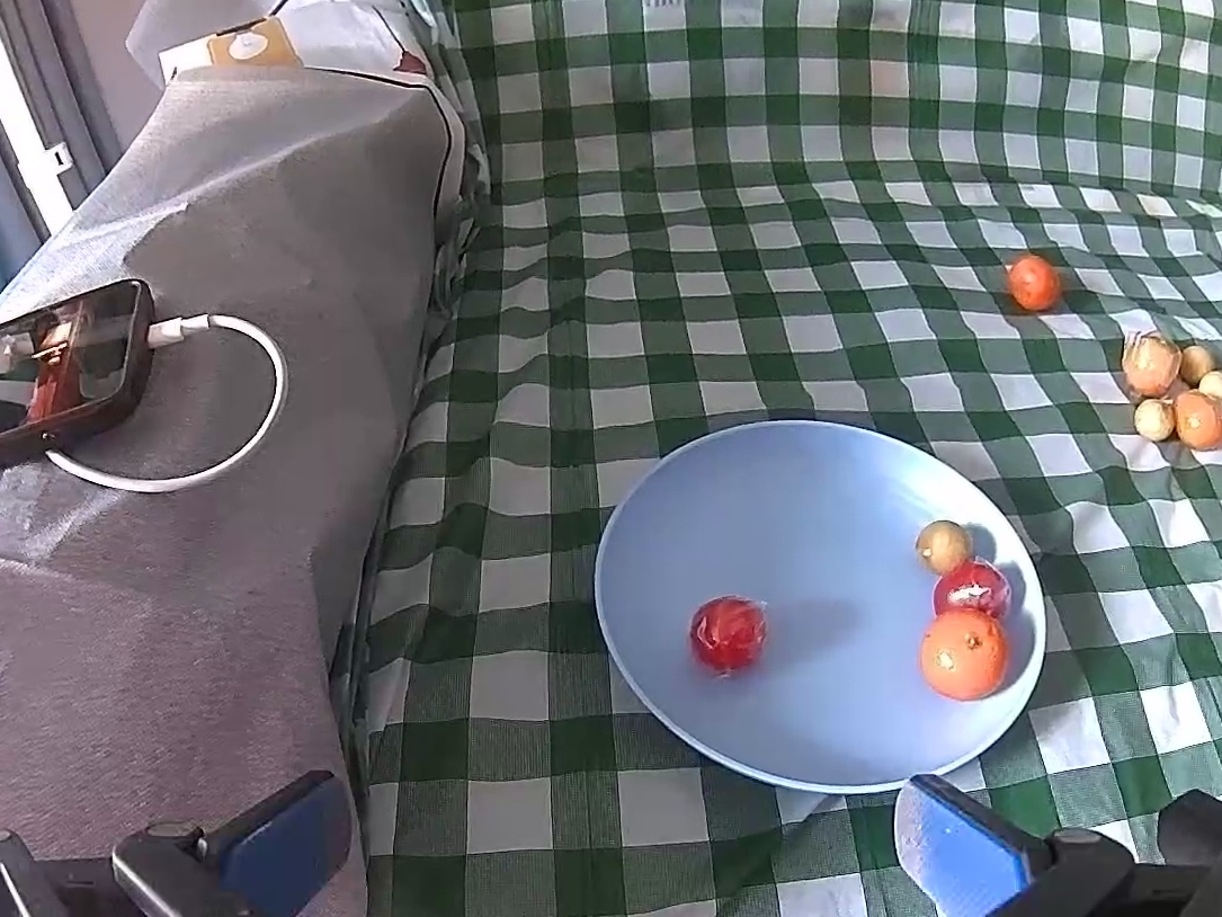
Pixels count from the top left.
If each half of the frame held a separate inventory, which half's inventory, left or right, would be missing the orange fruit near [962, 647]? Answer: Left.
Is the small golden-brown fruit near [943, 545] neither left of the centre nor in the exact middle of the photo? Answer: Yes.
If you rescaled a life-size picture of the light blue plate near [805, 521] to the real size of the round red fruit near [730, 626], would it get smaller? Answer: Yes.
Say the orange fruit near [962, 647] is blown rightward. Does it drift toward the middle or the edge of the image? Answer: The edge.
Should the camera swing left or right to carry the small golden-brown fruit near [943, 545] away from the centre of the view? Answer: Left.
